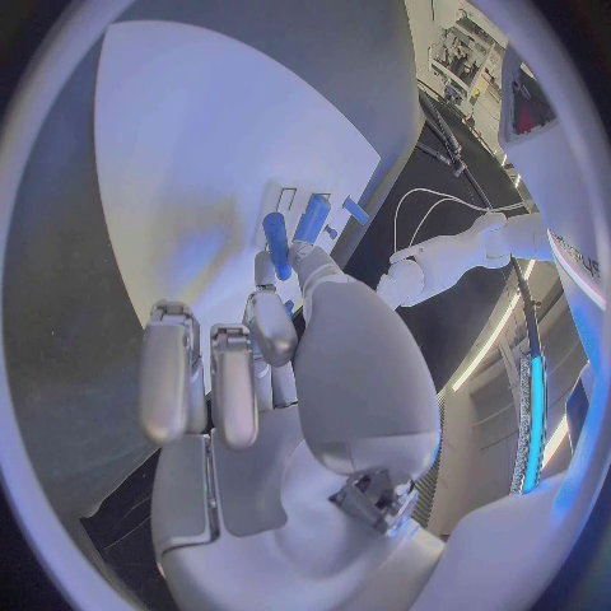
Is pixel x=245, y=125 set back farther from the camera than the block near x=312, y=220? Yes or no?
no

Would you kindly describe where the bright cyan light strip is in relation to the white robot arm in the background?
The cyan light strip is below the white robot arm in the image.

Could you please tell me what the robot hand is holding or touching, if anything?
A blue peg

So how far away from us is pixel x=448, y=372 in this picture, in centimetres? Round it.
86 cm

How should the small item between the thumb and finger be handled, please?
Pinch it gently and keep it steady

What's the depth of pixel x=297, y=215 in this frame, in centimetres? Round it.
16 cm

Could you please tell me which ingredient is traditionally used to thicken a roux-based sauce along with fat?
Flour

